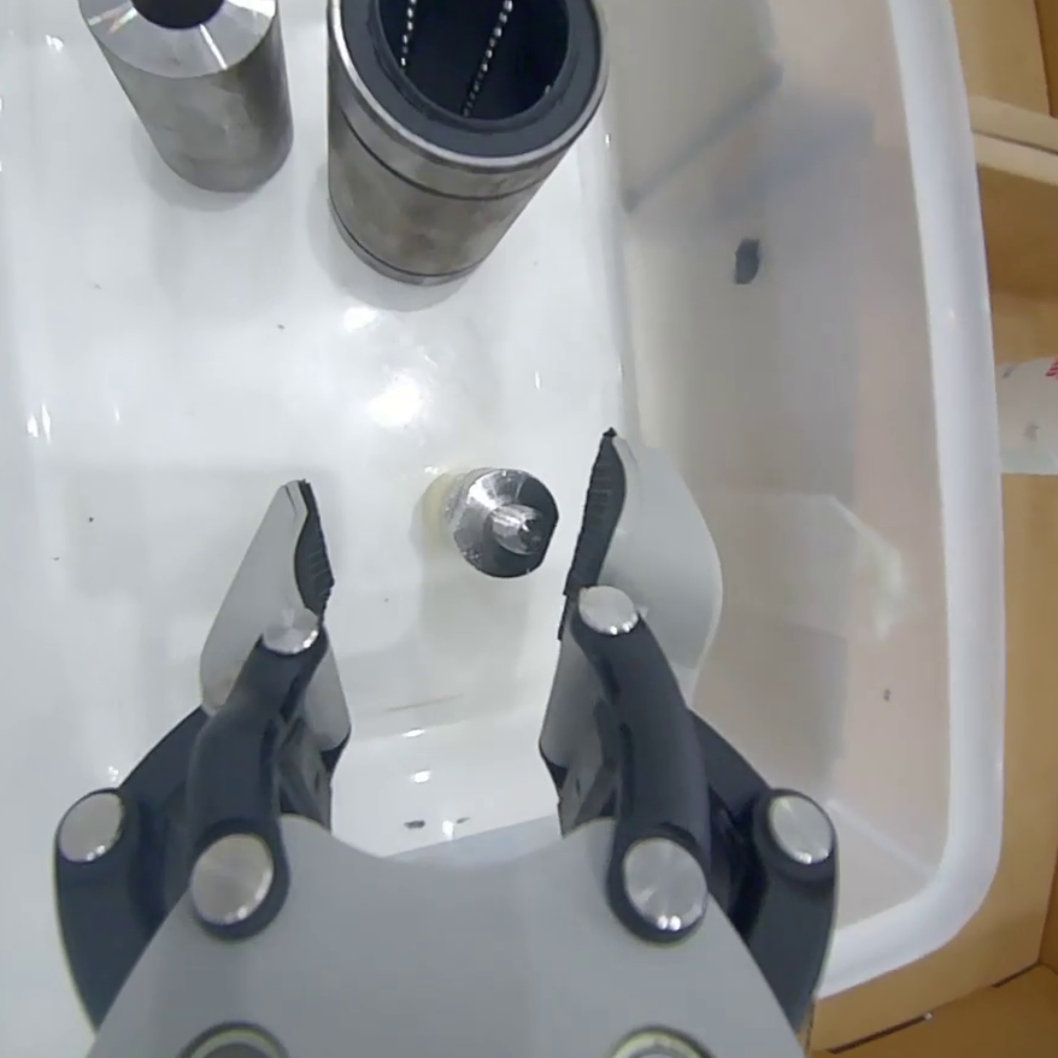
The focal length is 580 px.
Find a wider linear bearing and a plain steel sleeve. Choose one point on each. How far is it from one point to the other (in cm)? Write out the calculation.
Wider linear bearing: at (458, 90), depth ≈ 13.0 cm
Plain steel sleeve: at (184, 52), depth ≈ 10.8 cm
Gap across the image ≈ 5.3 cm
Depth gap = 13.0 - 10.8 = 2.2 cm
Distance = √(gap across the image² + depth gap²) = √(5.3² + 2.2²) = 5.7 cm
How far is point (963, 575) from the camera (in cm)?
9.5
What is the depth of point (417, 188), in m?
0.111
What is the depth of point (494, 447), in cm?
17.6
